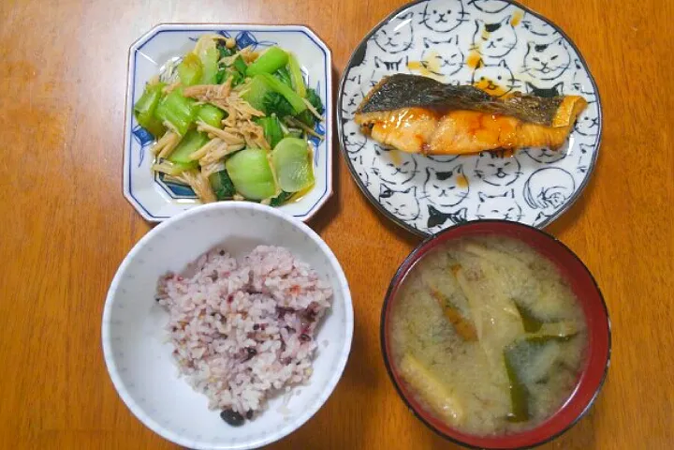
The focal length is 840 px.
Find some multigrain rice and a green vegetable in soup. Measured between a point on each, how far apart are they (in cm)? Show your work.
Multigrain rice: pixel (244, 324), depth ≈ 42.2 cm
Green vegetable in soup: pixel (516, 392), depth ≈ 40.8 cm
Offset in the image plane ≈ 13.8 cm
Depth offset = 42.2 − 40.8 = 1.4 cm
Distance = √(offset in the image plane² + depth offset²) = √(13.8² + 1.4²) = 13.9 cm
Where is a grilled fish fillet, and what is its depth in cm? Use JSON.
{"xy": [461, 117], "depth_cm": 49.7}
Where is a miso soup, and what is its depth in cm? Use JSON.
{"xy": [488, 335], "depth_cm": 41.0}
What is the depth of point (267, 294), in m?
0.43
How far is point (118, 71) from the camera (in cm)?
52.4
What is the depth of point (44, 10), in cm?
52.9
